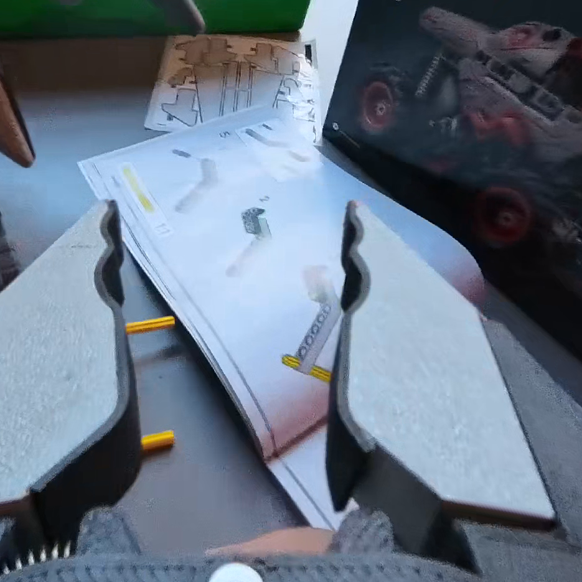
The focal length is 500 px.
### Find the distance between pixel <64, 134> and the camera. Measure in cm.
27.8 cm

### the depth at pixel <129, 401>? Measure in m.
0.075 m

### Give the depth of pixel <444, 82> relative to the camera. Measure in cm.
23.1 cm

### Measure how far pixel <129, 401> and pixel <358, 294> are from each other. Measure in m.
0.052 m

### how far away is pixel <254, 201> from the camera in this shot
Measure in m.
0.268 m

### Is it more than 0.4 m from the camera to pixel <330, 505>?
no

